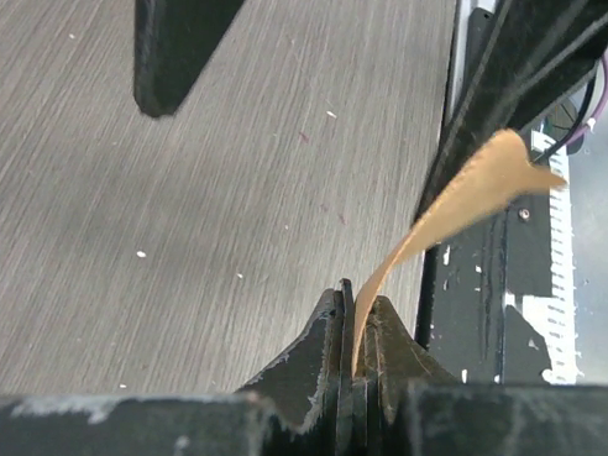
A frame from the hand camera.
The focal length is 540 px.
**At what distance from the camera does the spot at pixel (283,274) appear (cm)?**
36.5cm

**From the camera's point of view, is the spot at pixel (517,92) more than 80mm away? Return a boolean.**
True

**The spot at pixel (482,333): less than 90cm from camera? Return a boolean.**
True

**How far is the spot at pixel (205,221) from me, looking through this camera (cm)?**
36.7cm

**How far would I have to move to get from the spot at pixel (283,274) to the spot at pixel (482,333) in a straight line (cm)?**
15.5cm

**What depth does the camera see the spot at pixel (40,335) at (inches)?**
12.3in

